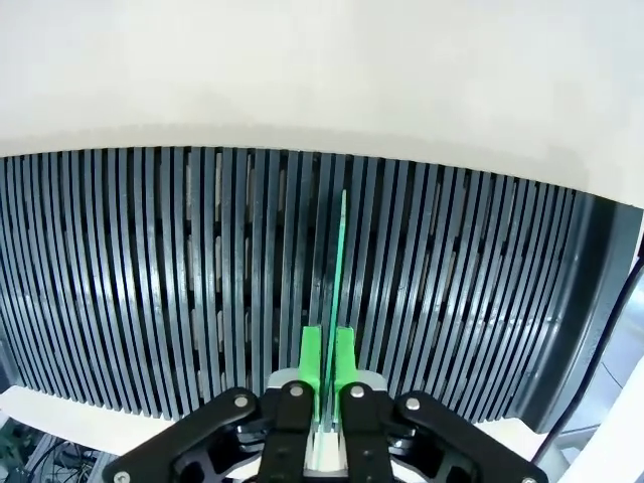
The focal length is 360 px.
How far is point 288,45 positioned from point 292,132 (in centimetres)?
4.8

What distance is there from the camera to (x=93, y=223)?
17.0 centimetres

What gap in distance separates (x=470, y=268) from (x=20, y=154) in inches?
11.42

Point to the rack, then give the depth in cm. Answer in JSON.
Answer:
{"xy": [150, 283], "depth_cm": 18.7}

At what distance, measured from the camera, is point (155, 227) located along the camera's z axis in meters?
0.174

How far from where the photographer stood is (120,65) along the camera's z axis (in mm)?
162

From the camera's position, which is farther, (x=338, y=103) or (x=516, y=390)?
(x=516, y=390)

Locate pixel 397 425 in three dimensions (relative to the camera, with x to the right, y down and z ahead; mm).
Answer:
(22, 51, 95)

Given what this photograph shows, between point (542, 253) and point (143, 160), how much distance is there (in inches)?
9.22

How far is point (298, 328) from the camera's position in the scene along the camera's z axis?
0.197 m

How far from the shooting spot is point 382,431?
8.6cm

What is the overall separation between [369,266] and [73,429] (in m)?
0.296

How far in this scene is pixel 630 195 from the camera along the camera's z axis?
208 mm

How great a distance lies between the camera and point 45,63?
6.05 inches

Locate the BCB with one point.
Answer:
[337,262]

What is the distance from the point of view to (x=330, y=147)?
0.187m

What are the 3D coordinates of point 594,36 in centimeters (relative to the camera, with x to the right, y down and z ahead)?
(19.3, -15.2, 16.8)

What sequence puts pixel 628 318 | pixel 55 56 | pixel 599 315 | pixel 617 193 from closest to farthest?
1. pixel 55 56
2. pixel 599 315
3. pixel 617 193
4. pixel 628 318

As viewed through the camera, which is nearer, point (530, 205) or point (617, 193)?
point (530, 205)
